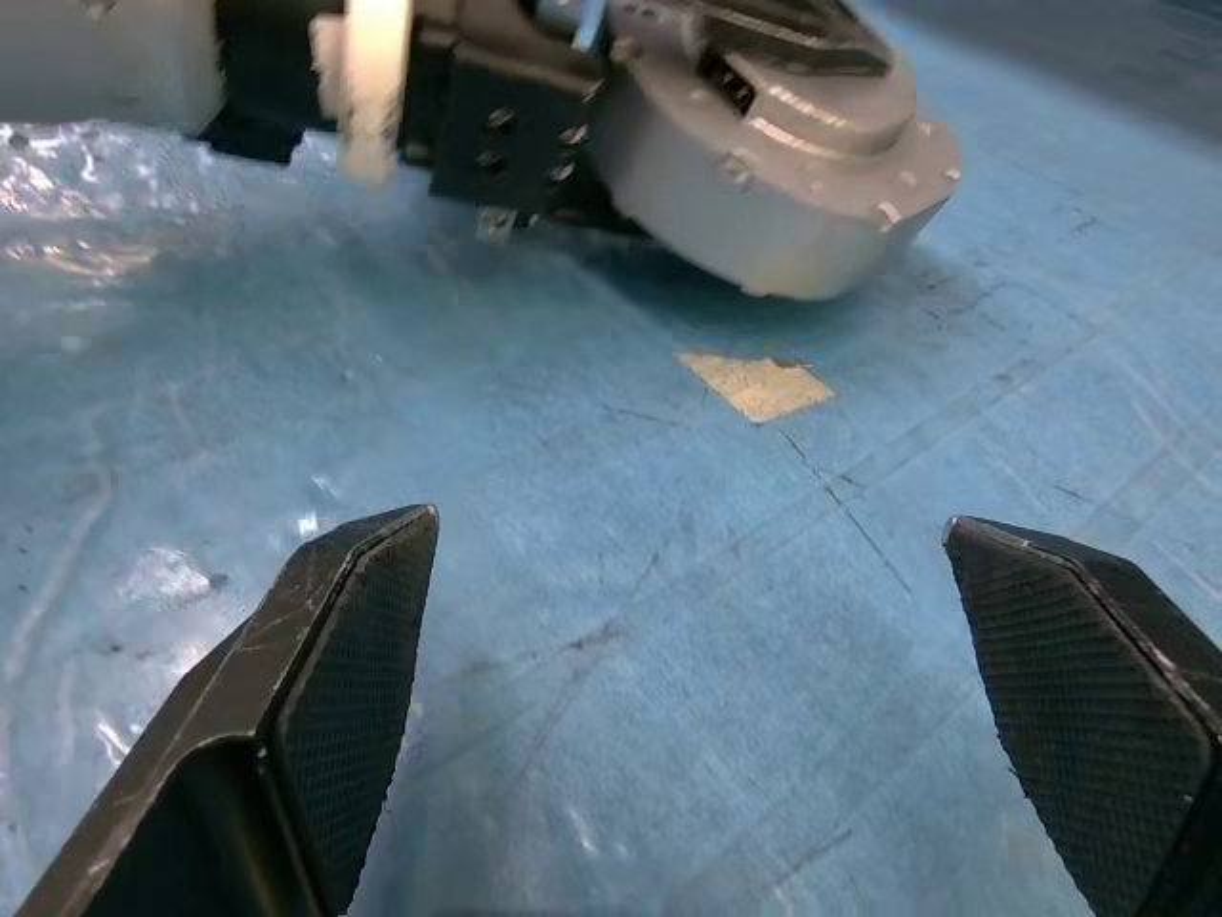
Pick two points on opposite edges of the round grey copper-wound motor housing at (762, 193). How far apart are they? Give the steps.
Actual size: about 4.9 cm
Endpoints: (743, 290), (789, 63)
Size in the image = sqrt((789 - 743)^2 + (290 - 63)^2) = 232 px
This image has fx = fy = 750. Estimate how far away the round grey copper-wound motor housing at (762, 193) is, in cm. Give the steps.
Distance from the camera = focal length * actual size / size in the image = 750 * 4.9 / 232 = 15.8 cm
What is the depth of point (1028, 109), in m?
0.319
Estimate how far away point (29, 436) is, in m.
0.139
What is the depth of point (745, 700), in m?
0.122
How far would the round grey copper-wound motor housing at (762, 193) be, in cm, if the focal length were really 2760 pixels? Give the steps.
Distance from the camera = focal length * actual size / size in the image = 2760 * 4.9 / 232 = 58.3 cm
